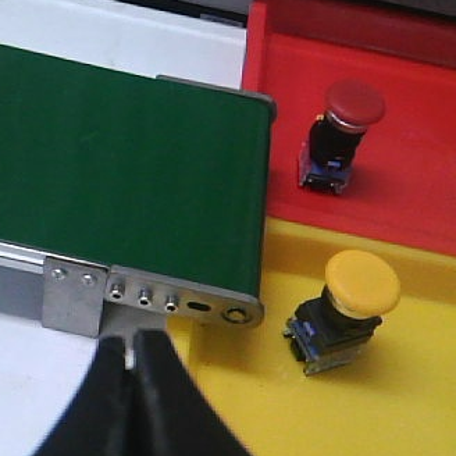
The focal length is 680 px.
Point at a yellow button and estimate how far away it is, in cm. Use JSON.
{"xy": [363, 282], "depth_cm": 34.1}
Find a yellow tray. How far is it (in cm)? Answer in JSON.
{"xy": [437, 442], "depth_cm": 37.1}
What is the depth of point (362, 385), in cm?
38.9
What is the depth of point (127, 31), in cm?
57.9
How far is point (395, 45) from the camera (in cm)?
58.4
